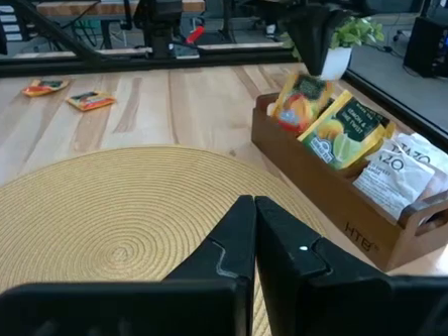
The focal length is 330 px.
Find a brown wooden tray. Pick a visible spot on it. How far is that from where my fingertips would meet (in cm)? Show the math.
Where the fingertips would meet: pixel (260, 214), depth ≈ 10.9 cm
Brown wooden tray: pixel (395, 241), depth ≈ 25.8 cm
Forward = object depth - fingertip depth = 25.8 - 10.9 = 14.9 cm
Right of the fingertips ≈ 12.2 cm
Down from the fingertips ≈ 4.7 cm
Distance = √(forward² + right² + down²) = √(14.9² + 12.2² + 4.7²) = 19.8 cm
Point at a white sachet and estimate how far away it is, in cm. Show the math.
Position in the image: (393, 181)
Edge pixels: (369, 157), (417, 197)
Apparent size = √((417 - 369)² + (197 - 157)²) = 62 px
Real size ≈ 5.3 cm
Distance = focal length · real size / apparent size = 330 · 5.3 / 62 = 28.2 cm
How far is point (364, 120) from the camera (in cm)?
32.3
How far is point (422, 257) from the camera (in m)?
0.28
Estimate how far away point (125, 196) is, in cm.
35.1
